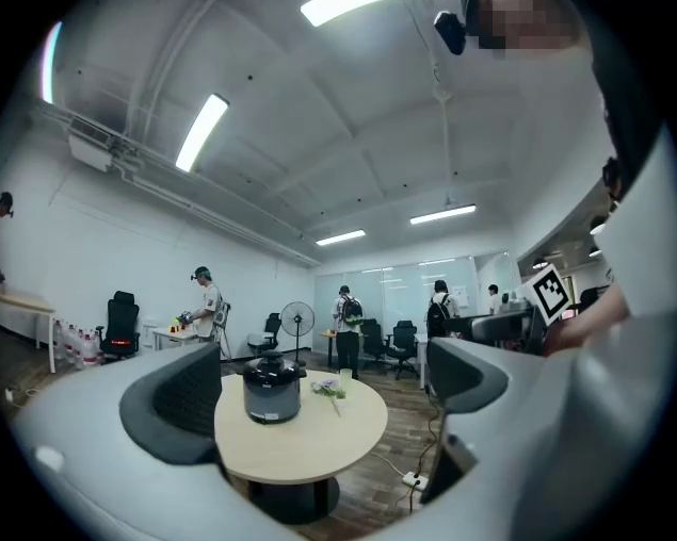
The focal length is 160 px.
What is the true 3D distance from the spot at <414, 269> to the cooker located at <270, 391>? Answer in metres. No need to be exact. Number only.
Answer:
4.1
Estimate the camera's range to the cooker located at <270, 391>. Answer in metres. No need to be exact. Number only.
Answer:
0.5
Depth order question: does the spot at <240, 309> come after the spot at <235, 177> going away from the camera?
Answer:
Yes.
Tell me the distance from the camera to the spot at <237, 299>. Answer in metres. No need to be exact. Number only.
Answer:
3.2
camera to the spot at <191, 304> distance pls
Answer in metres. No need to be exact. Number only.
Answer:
2.4
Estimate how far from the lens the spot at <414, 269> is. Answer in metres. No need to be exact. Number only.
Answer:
3.9
